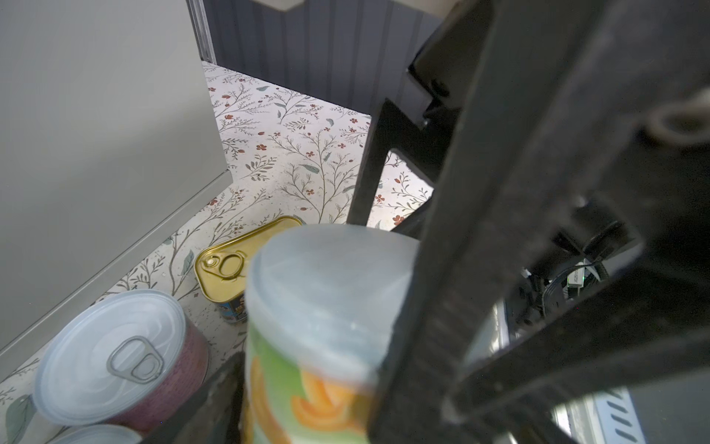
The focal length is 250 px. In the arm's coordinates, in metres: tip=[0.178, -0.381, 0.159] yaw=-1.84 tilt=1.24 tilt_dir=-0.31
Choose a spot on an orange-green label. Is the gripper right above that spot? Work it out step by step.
Orange-green label: pixel (304, 409)
Spot straight below the gripper: (329, 426)
Error right in the picture: about -0.016 m
Error up in the picture: about -0.019 m (measured in the arm's xy plane; from this camera angle, the point appears above the landing spot)
Picture right, in the arm's axes = (cos(yaw), sin(yaw)) = (cos(-1.84), sin(-1.84)) = (-0.266, -0.964)
Picture up, in the arm's axes = (-sin(yaw), cos(yaw)) = (0.964, -0.266)
Move = error right * picture right + error up * picture up = -0.016 * (-0.266, -0.964) + (-0.019) * (0.964, -0.266) = (-0.014, 0.020) m
New position = tip + move = (0.178, -0.381) + (-0.014, 0.020) = (0.164, -0.361) m
Length of the move = sqrt((-0.014)^2 + 0.020^2) = 0.024 m
Lined up (within 0.02 m)? 0.024 >= 0.02, so no
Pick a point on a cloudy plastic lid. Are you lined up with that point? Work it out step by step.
Cloudy plastic lid: pixel (82, 395)
Spot straight below the gripper: (329, 426)
Error right in the picture: about -0.144 m
Error up in the picture: about 0.005 m
Picture right, in the arm's axes = (cos(yaw), sin(yaw)) = (cos(-1.84), sin(-1.84)) = (-0.266, -0.964)
Picture up, in the arm's axes = (-sin(yaw), cos(yaw)) = (0.964, -0.266)
Move = error right * picture right + error up * picture up = -0.144 * (-0.266, -0.964) + 0.005 * (0.964, -0.266) = (0.043, 0.137) m
New position = tip + move = (0.178, -0.381) + (0.043, 0.137) = (0.221, -0.244) m
Length of the move = sqrt(0.043^2 + 0.137^2) = 0.144 m
Lined up (within 0.02 m)? 0.144 >= 0.02, so no
